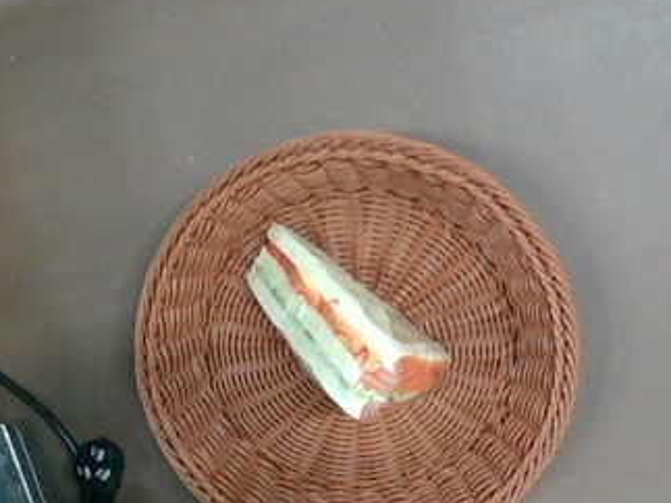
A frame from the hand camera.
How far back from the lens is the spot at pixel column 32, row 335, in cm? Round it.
The camera is separated from the spot at pixel column 32, row 335 by 60 cm.

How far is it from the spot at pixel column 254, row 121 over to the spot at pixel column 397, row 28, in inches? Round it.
As the crow flies, the spot at pixel column 254, row 121 to the spot at pixel column 397, row 28 is 5 in.

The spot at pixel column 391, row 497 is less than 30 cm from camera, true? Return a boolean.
false

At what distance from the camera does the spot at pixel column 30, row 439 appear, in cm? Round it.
The distance between the lens and the spot at pixel column 30, row 439 is 61 cm.

